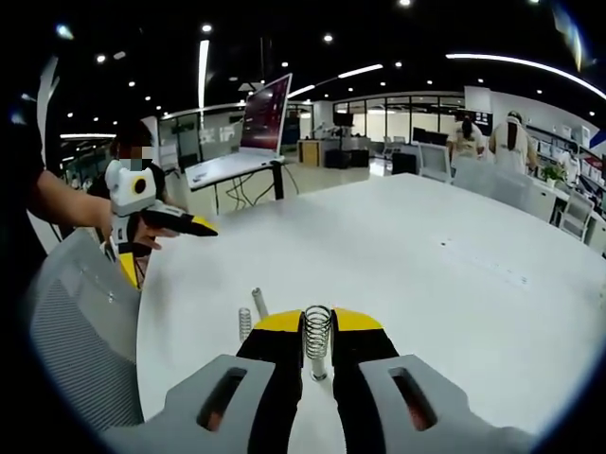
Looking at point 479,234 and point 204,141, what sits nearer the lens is point 479,234.
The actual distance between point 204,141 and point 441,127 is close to 6.59 meters.
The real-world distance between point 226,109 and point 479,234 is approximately 6.08 meters.
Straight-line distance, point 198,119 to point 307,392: 6.19 meters.
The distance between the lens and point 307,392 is 0.15 meters.
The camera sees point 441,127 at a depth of 4.24 meters.
